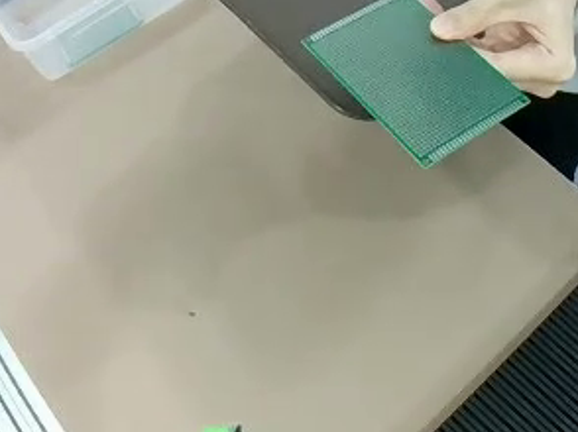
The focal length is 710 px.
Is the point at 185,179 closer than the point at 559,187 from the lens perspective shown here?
No

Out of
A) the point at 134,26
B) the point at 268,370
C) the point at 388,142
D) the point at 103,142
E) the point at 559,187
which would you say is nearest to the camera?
the point at 268,370

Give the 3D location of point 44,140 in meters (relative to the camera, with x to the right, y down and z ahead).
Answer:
(-0.321, -0.099, 0.883)

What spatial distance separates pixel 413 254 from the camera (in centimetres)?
73.9

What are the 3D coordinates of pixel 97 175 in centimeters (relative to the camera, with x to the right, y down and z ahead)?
(-23.6, -5.0, 84.4)

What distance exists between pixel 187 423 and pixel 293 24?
0.397m

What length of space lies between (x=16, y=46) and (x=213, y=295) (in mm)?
408

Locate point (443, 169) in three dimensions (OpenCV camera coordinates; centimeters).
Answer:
(17.3, -5.3, 78.2)

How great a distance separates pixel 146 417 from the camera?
0.696 metres

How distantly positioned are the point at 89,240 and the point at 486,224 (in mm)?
452

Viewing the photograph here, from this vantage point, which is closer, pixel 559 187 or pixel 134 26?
pixel 559 187

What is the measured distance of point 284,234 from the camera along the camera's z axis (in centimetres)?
77.2

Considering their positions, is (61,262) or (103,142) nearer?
(61,262)

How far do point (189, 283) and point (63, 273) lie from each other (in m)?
0.156

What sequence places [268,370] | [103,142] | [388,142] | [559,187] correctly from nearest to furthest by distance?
[268,370], [559,187], [388,142], [103,142]

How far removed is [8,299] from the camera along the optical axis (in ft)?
2.573

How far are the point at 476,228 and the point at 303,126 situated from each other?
239 millimetres

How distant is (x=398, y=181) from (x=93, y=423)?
424 millimetres

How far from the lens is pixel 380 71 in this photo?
49.1 cm

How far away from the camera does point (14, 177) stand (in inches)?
34.00

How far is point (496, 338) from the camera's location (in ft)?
2.239

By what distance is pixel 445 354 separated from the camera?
2.238 feet

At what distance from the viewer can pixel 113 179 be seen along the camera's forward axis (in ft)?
2.751
